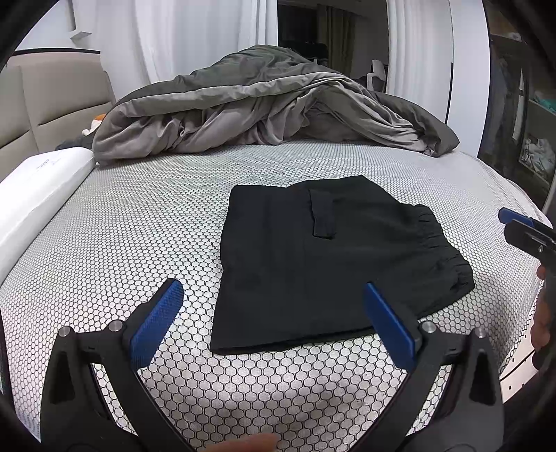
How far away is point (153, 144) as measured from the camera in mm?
547

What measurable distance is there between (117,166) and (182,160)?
25.4cm

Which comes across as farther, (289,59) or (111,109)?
(289,59)

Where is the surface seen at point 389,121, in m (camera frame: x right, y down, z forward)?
(0.469, -0.398, 0.698)

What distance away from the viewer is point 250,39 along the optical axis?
1.27 metres

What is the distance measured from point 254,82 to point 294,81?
0.406 ft

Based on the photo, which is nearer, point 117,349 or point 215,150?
point 117,349

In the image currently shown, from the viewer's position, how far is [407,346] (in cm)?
6.4

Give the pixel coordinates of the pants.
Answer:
(330, 258)

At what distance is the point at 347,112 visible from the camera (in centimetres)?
65.1

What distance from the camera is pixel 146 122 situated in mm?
515

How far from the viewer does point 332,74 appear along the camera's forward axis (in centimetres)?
57.5

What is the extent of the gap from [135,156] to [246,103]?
15.30 inches

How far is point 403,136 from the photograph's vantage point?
0.74m

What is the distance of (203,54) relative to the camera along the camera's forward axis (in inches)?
52.69

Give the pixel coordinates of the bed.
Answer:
(138, 215)

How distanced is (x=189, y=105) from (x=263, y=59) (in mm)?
320

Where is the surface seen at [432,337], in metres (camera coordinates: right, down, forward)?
(0.068, 0.049, 0.061)
